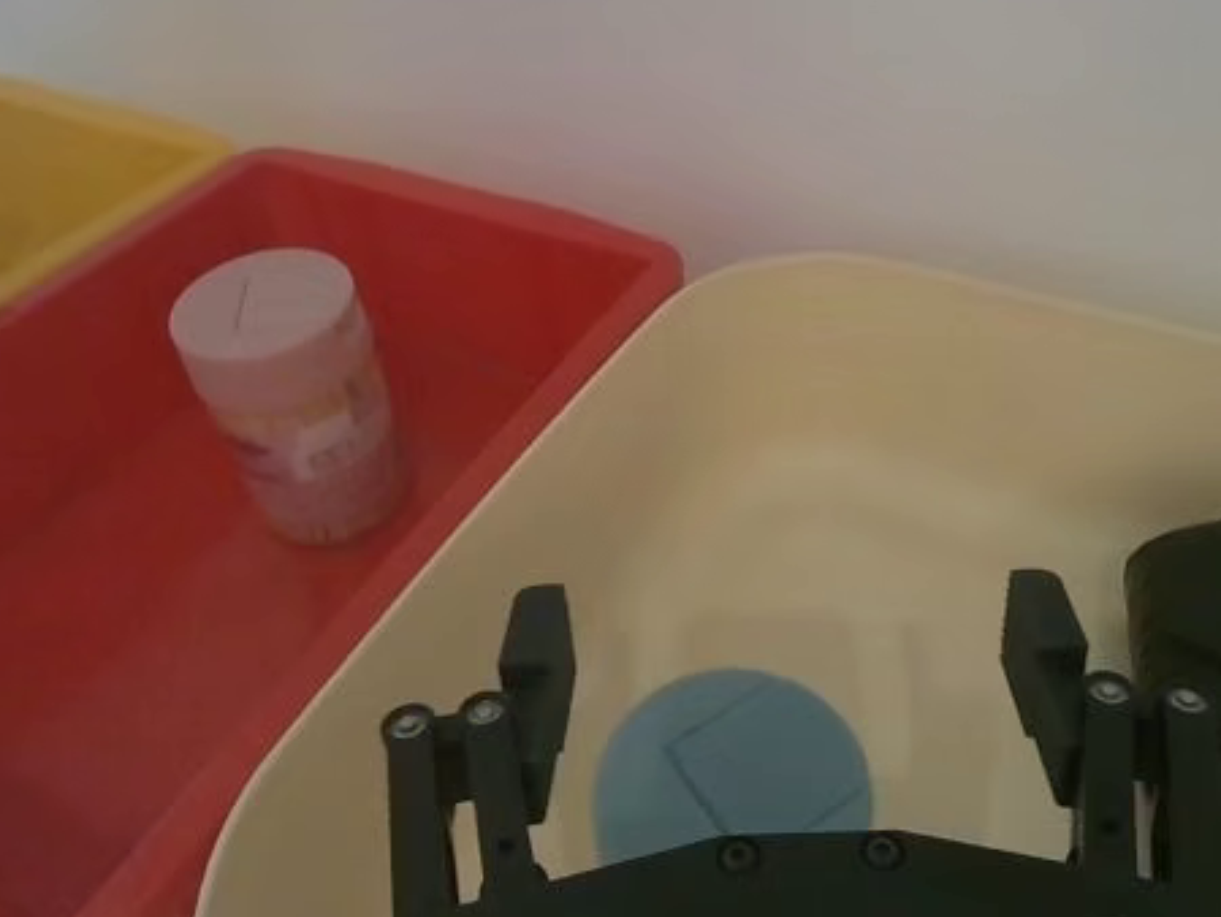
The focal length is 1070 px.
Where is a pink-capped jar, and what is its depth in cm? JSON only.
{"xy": [269, 329], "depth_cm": 27.4}
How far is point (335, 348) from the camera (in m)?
0.28
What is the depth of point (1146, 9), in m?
0.25
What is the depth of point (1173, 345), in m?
0.25
